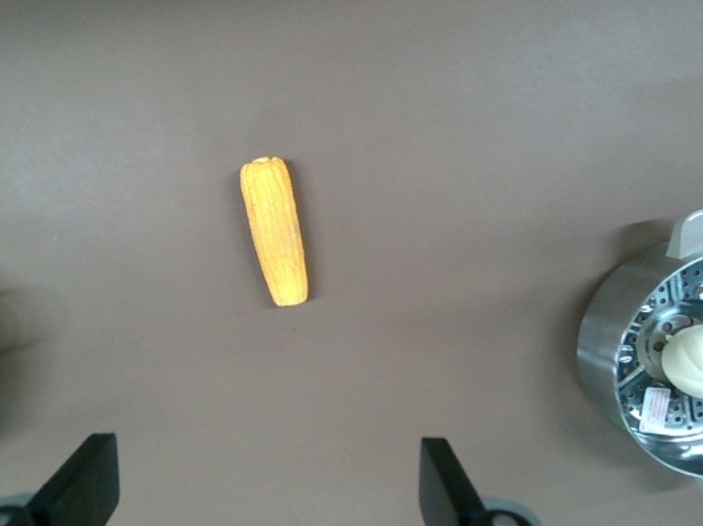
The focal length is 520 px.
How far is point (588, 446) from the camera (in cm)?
59.7
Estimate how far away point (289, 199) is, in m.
0.52
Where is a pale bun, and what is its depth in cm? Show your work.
Location: (694, 360)
Edges: (695, 324), (695, 397)
Span in the image = 397 - 324 = 73 px
Actual span ≈ 7.9 cm
Distance from the camera = focal length × actual span / span in the image = 520 × 7.9 / 73 = 56.3 cm
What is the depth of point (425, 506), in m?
0.14
